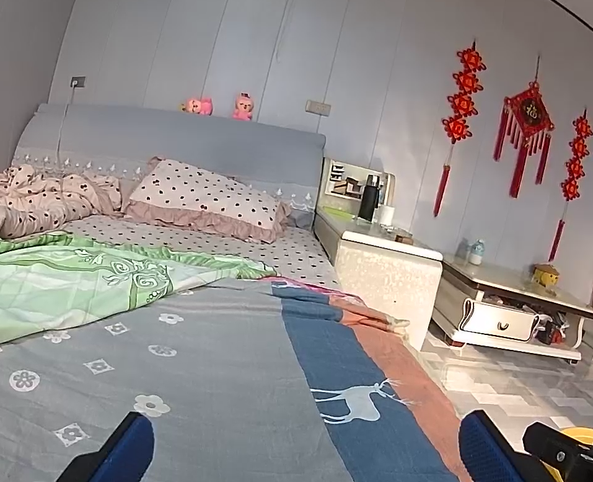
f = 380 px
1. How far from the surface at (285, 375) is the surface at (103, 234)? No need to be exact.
Roughly 110 cm
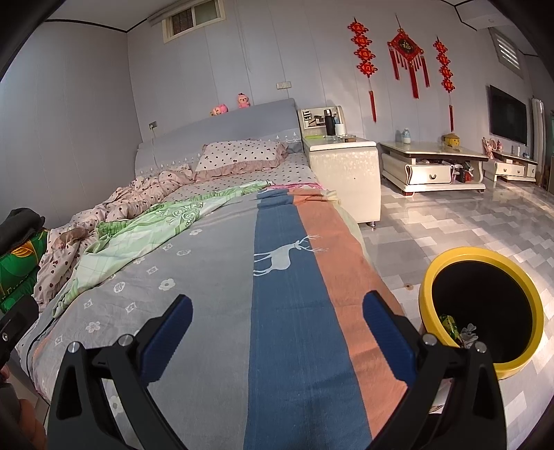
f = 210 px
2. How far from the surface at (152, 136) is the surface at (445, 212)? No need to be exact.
Roughly 344 cm
